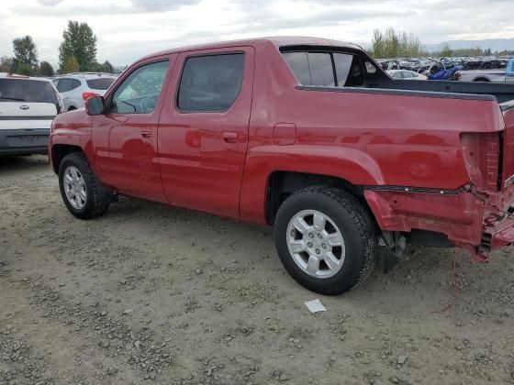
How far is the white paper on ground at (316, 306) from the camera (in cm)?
331.4
